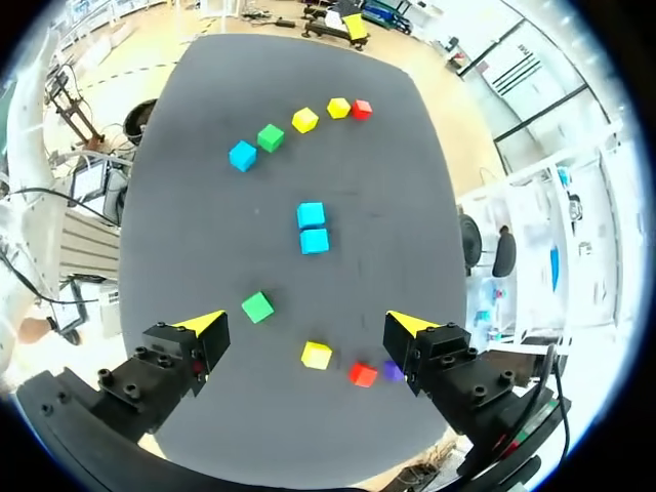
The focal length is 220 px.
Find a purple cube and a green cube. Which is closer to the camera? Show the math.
Purple cube: at (392, 370), depth ≈ 30.4 cm
Green cube: at (257, 305), depth ≈ 25.5 cm
Depths: 25.5 < 30.4
Closer to the camera: green cube
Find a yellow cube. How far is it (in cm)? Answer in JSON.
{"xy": [316, 355], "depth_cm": 26.2}
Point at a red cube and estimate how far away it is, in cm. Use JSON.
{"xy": [361, 374], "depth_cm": 27.7}
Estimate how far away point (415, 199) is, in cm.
40.0
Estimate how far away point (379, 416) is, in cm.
30.0
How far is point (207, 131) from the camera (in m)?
0.302
